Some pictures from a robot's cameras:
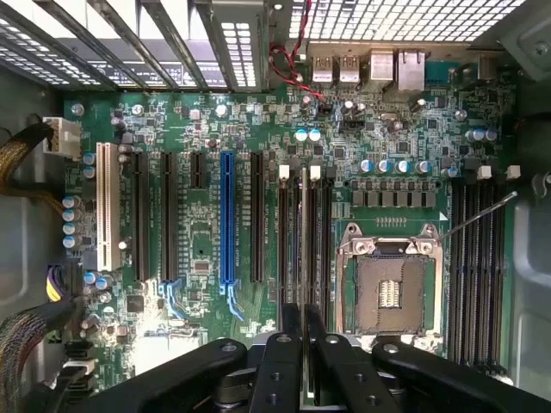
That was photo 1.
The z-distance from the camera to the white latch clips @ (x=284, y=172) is 22.3 cm.
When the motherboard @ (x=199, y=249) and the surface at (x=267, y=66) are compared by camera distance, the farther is the motherboard @ (x=199, y=249).
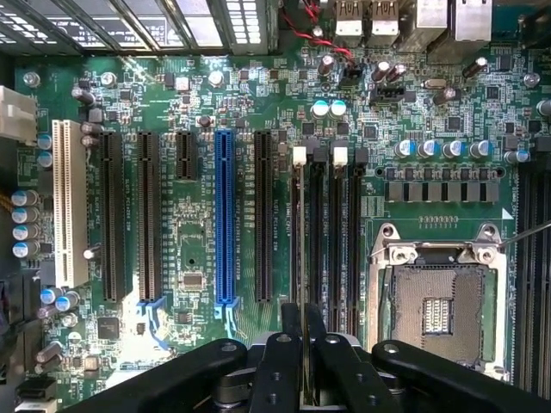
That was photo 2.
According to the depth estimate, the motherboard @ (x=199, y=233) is 18.6 cm from the camera.
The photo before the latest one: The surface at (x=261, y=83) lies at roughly 22.0 cm from the camera.
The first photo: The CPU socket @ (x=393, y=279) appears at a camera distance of 24.3 cm.
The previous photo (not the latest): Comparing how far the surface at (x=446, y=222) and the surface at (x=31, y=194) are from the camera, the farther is the surface at (x=446, y=222).
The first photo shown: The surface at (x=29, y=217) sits 21.3 cm from the camera.
